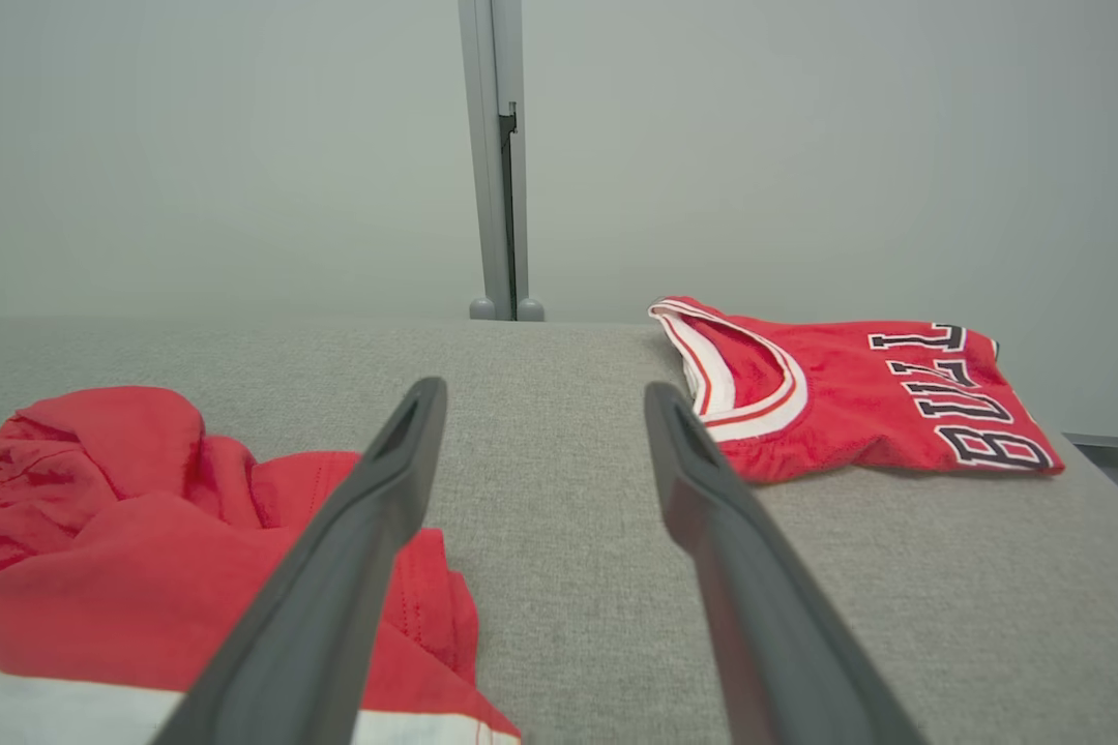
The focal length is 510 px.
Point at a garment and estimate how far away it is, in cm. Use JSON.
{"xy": [823, 396], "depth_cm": 30.4}
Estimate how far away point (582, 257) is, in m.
0.692
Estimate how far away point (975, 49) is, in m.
0.512
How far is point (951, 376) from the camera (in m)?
0.329
